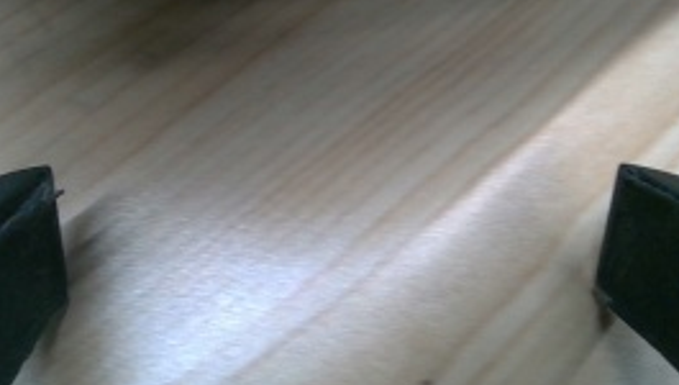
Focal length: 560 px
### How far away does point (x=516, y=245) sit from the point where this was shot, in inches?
approx. 4.9 in

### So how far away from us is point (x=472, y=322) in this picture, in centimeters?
approx. 11.8 cm

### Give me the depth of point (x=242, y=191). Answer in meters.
approx. 0.119 m

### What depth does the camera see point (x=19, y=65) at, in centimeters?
approx. 12.1 cm

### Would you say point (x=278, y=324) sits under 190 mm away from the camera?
yes

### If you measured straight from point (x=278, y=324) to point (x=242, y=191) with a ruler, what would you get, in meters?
approx. 0.029 m

